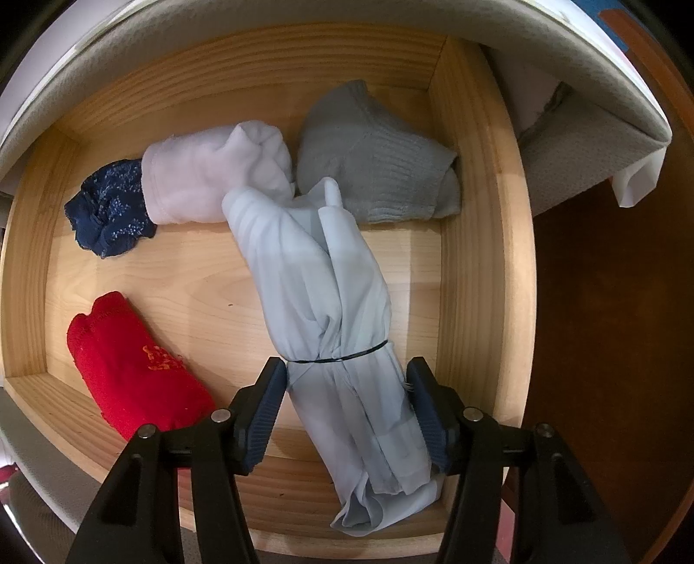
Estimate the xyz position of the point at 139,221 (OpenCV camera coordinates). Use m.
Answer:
(-0.135, -0.047, 0.130)

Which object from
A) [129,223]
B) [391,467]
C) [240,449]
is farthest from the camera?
[129,223]

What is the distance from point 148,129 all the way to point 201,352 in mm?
177

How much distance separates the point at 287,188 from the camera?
12.3cm

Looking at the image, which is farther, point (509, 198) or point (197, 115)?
point (197, 115)

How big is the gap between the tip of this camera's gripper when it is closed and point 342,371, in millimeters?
34

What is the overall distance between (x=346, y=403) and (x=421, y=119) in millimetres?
170

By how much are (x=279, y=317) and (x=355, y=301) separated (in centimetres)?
3.0

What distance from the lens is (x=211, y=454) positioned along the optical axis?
0.055 metres

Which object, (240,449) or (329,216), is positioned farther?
(329,216)

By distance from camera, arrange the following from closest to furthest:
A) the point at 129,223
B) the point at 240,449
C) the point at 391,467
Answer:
the point at 240,449 < the point at 391,467 < the point at 129,223

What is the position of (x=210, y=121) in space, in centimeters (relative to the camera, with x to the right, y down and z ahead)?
(-9.2, -11.7, 13.6)

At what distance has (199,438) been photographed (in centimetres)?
6.0

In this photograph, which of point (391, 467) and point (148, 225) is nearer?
point (391, 467)

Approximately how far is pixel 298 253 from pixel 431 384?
69 millimetres

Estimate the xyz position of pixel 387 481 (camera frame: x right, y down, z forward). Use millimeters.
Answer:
(17, 78, 88)

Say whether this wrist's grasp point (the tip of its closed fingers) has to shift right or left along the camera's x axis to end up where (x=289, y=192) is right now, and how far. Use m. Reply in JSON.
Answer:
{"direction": "left", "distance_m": 0.029}

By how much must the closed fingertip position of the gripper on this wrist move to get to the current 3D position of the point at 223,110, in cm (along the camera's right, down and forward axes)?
(-8.6, -16.2, 0.7)

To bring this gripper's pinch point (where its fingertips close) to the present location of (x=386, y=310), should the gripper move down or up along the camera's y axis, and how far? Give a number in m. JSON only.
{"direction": "up", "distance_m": 0.030}

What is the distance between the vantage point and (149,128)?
0.435 feet

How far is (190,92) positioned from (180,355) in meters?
0.191

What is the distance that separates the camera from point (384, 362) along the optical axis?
0.099m

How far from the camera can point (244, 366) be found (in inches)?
5.22

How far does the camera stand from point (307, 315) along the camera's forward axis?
97mm

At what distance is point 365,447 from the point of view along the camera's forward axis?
3.61 inches

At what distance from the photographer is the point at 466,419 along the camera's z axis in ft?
0.236
